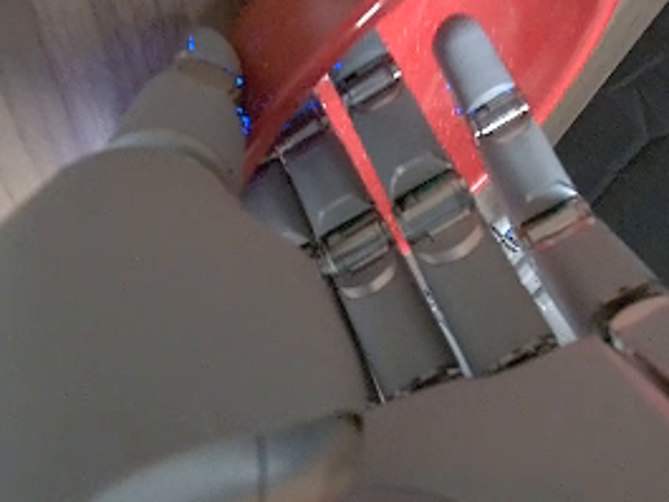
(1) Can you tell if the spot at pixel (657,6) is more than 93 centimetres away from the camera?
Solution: no
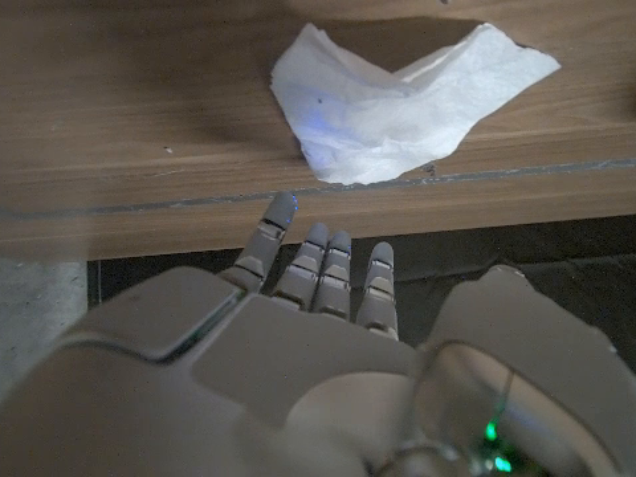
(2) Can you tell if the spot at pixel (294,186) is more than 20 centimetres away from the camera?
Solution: yes
